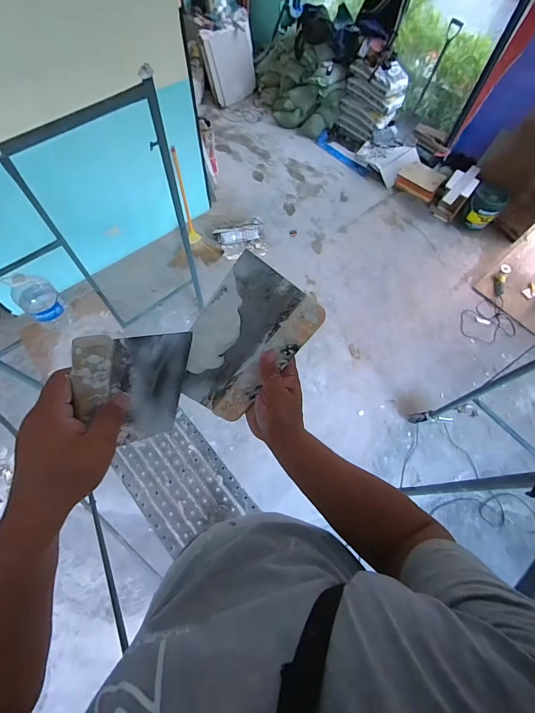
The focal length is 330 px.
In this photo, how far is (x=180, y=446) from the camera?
1.43 metres

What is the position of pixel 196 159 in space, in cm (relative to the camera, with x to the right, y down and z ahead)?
(-55.1, -151.9, 251.1)

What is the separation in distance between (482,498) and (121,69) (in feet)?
11.46

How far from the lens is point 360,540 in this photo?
0.42 m

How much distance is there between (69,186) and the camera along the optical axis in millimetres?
2003

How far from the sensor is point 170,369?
1.181 ft

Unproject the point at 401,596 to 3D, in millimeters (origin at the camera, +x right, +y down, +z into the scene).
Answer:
(106, 190, 258)

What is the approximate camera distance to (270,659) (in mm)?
233

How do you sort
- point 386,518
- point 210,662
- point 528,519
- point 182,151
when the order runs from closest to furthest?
point 210,662, point 386,518, point 528,519, point 182,151

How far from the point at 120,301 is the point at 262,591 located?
2327mm

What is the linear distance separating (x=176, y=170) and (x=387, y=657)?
2919mm

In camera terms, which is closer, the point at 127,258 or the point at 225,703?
the point at 225,703

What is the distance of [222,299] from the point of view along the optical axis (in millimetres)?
366

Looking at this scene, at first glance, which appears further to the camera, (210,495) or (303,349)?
(303,349)

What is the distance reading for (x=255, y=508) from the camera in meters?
1.33

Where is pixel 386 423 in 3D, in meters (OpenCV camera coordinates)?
(0.827, 0.466, 2.253)

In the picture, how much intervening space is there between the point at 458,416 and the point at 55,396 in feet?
8.01

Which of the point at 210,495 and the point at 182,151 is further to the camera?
the point at 182,151

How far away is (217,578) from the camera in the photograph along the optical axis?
339 millimetres

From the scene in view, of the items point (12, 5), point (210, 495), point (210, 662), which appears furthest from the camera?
point (12, 5)

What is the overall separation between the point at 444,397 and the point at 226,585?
2.35 metres

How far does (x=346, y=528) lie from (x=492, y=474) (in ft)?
7.27

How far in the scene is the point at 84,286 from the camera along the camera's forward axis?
5.366 feet
